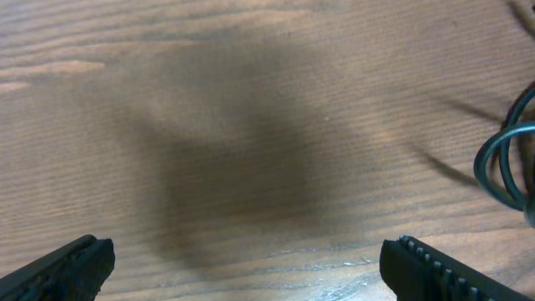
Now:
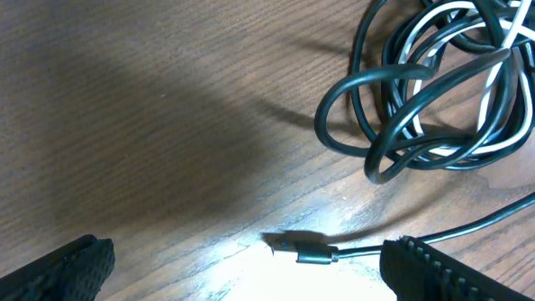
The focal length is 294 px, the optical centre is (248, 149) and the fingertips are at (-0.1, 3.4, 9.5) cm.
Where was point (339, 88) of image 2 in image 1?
[501, 136]
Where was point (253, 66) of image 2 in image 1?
[406, 113]
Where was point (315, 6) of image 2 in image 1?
[474, 77]
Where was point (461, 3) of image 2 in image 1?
out of view
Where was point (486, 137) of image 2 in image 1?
out of view
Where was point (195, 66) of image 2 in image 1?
[358, 102]
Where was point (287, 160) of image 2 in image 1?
[421, 199]
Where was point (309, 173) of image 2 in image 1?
[440, 217]
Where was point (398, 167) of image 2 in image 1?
out of view
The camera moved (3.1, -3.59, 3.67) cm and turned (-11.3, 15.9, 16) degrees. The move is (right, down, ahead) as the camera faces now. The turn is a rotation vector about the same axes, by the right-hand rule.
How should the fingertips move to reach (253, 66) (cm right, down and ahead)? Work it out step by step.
Same point in image 1: (406, 113)
Lens distortion: small
With the camera's turn undone = (406, 113) rotated by (11.3, -15.9, -16) degrees = (296, 29)
Disparity in x = 296 − 253 = 43 px
Pixels from centre = 296 − 248 = 48 px
Depth = (focal length × move right − pixels from centre × move ahead) / disparity = (294 × 3.1 − 48 × 3.67) / 43 = (911.4 − 176.16) / 43 = 735.24 / 43 = 17.1 cm
Right of the camera = (x − centre x) × depth / focal length = (253 − 248) × 17.1 / 294 = 0.3 cm
Down from the camera = (y − centre y) × depth / focal length = (66 − 149) × 17.1 / 294 = -4.8 cm
From the fingertips = (right, down, depth) − fingertips = (0.3, -4.8, 17.1) − (-0.1, 3.4, 9.5) = (0.4, -8.2, 7.6) cm
If I closed now, would that point be between the fingertips? no
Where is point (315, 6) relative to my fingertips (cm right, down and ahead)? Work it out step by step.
Same point in image 1: (474, 77)
Lens distortion: small, but the point shifts too little to triangulate reliably
Depth by eye ≈ 17.1 cm
Right of the camera = (x − centre x) × depth / focal length = (315 − 248) × 17.1 / 294 = 3.9 cm
Down from the camera = (y − centre y) × depth / focal length = (6 − 149) × 17.1 / 294 = -8.3 cm
From the fingertips = (right, down, depth) − fingertips = (3.9, -8.3, 17.1) − (-0.1, 3.4, 9.5) = (4.0, -11.7, 7.6) cm
If I closed now, would that point be between the fingertips? no
